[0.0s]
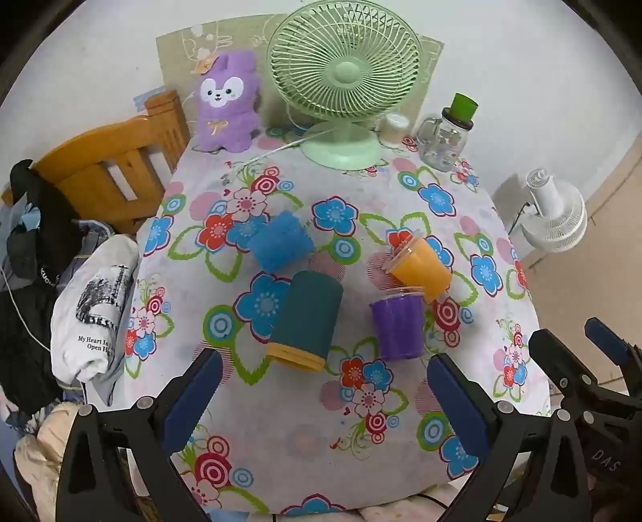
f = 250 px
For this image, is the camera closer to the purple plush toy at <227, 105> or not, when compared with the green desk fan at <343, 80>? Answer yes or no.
no
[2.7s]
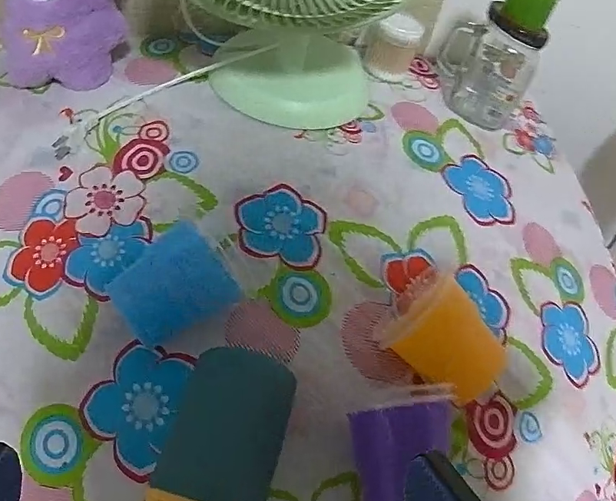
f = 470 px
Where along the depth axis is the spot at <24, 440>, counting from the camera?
approximately 254 mm
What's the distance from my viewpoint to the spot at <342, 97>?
approximately 480 mm
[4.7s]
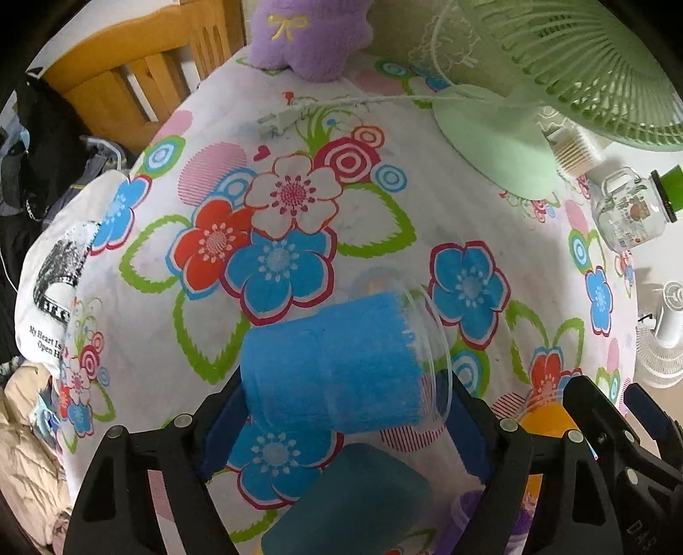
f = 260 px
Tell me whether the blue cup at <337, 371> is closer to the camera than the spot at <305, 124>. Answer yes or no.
yes
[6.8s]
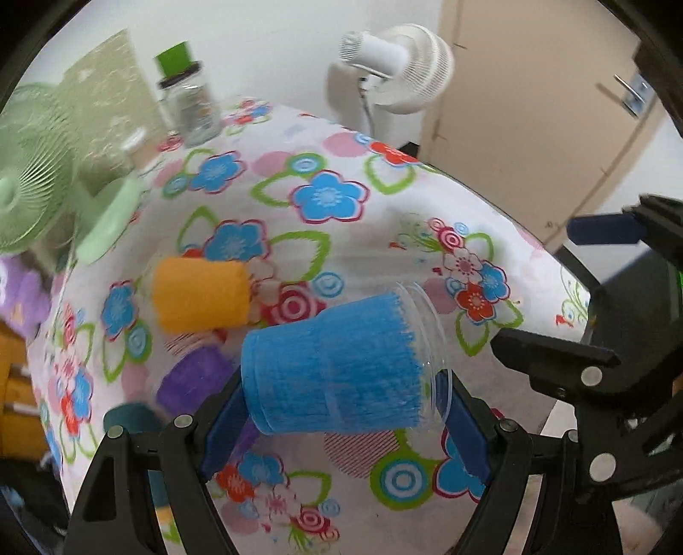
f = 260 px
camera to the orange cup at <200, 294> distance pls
approximately 176 mm
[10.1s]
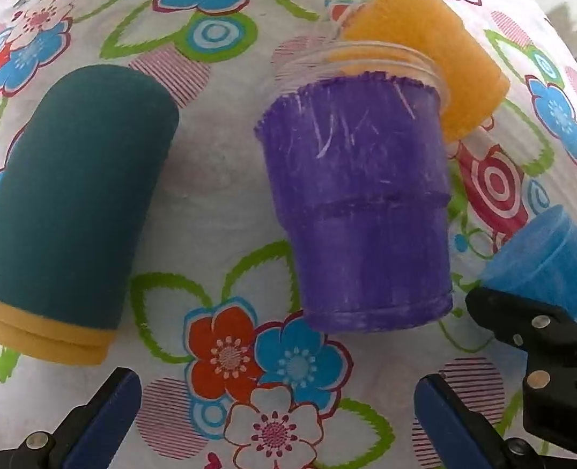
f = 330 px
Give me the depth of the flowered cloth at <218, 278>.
approximately 135 mm
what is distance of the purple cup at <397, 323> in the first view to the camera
approximately 264 mm
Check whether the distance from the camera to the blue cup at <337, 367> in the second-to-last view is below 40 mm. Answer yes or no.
no
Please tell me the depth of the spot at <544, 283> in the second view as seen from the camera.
approximately 426 mm
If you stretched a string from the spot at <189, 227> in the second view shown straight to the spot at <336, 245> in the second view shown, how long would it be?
approximately 140 mm
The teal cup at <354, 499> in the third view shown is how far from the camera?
approximately 100 mm
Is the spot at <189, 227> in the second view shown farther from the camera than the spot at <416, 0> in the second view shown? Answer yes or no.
no
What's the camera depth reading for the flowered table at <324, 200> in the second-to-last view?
approximately 271 mm
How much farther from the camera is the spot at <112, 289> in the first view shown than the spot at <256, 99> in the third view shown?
200 mm
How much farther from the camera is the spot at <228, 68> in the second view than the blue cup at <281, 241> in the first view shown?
170 mm
